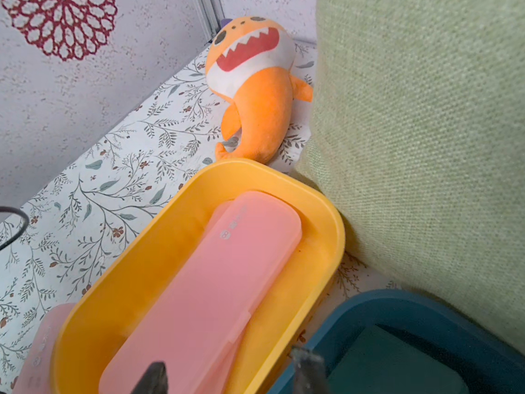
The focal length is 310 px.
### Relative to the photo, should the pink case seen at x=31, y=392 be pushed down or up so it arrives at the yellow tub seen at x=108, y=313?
up

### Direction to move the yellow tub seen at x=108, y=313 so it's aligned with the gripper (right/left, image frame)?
right

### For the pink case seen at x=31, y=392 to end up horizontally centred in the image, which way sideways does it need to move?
right

